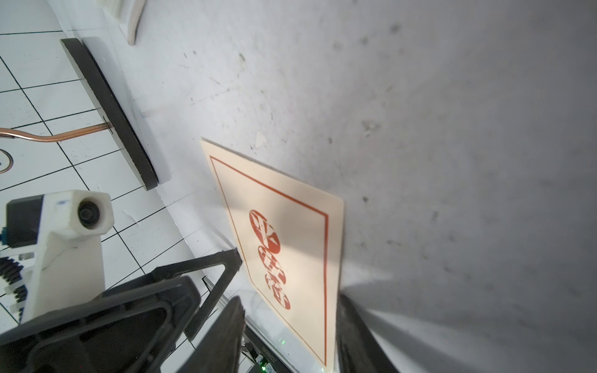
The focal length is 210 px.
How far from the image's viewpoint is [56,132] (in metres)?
0.385

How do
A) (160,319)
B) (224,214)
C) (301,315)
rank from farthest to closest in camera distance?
(224,214), (301,315), (160,319)

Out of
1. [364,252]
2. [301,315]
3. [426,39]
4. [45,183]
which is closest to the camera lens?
[426,39]

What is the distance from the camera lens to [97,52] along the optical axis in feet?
0.781

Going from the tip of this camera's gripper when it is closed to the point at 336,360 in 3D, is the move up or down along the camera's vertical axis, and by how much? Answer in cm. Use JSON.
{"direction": "down", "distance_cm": 5.1}

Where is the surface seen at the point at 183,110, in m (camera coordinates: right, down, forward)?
(-0.063, -0.043, 0.126)

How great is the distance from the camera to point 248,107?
7.7cm

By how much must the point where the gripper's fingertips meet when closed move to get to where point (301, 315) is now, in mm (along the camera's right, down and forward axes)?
(7, 32, 48)

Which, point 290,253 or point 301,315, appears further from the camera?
point 301,315

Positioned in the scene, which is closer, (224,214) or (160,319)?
(160,319)

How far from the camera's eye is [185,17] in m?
0.079

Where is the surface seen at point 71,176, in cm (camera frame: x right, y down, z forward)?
(-41.2, -1.7, 39.5)

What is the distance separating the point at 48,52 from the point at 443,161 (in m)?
0.626

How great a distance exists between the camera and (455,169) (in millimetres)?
41

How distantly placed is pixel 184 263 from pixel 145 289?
0.285ft

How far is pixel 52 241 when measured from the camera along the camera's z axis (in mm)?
134

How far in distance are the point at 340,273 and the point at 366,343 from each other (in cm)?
2.5

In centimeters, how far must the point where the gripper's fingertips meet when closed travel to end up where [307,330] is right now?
6.8

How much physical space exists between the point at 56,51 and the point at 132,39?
1.492 ft

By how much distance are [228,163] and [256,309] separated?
0.192 meters

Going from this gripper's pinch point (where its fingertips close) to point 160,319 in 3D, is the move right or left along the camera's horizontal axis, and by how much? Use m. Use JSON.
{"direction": "left", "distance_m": 0.065}

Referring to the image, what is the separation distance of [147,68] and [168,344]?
15.5cm

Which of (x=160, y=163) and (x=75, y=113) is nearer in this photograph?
(x=160, y=163)

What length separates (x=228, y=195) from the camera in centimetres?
13.8

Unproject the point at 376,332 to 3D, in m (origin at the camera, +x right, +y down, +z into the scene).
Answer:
(0.036, 0.057, 0.087)

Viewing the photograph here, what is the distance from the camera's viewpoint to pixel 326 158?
6.3 centimetres

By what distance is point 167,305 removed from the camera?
10.3cm
